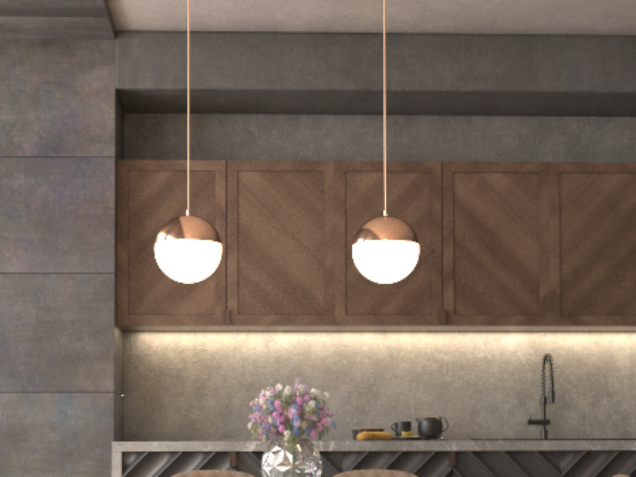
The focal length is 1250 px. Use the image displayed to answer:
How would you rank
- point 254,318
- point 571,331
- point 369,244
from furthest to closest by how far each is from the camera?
point 571,331 → point 254,318 → point 369,244

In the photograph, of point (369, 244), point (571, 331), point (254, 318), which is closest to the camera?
point (369, 244)

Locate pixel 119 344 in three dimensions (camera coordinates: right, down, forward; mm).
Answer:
(-1049, 559, 6601)

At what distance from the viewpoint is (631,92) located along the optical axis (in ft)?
22.0

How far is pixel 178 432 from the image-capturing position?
6.73 meters

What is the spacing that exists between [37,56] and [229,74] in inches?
38.6

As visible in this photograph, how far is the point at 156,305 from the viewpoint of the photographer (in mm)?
6488

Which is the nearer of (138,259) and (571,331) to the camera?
(138,259)

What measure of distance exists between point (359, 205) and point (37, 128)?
1701mm

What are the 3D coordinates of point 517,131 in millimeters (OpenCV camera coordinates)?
(1106, -585, 7118)

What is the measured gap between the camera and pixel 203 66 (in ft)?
21.5

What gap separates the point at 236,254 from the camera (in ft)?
21.5

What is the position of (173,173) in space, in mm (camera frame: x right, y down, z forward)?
(-752, -332, 6605)

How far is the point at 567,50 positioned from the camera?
670 cm

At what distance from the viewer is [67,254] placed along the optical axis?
6358 millimetres

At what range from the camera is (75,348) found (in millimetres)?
6284

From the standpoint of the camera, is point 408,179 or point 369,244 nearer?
point 369,244

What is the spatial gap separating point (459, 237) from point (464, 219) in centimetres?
10

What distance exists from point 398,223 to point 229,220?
7.47ft

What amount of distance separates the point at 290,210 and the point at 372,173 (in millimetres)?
476

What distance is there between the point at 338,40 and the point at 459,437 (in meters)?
2.21

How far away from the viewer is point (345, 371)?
6.84 metres
